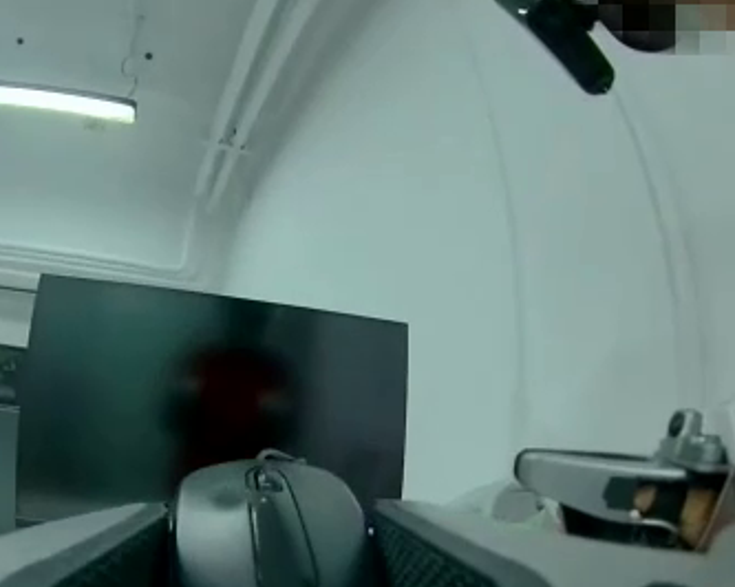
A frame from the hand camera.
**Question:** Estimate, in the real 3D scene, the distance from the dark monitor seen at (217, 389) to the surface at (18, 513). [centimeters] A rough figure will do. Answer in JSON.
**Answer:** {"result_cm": 34}

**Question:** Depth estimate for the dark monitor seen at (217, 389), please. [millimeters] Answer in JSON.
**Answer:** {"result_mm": 421}

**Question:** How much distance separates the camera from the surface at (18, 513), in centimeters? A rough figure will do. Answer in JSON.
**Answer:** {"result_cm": 22}

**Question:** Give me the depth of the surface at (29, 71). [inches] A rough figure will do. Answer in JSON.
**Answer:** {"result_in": 64}

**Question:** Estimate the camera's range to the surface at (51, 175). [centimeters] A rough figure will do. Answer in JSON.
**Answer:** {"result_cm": 229}

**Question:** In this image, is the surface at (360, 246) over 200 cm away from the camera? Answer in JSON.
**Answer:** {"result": false}

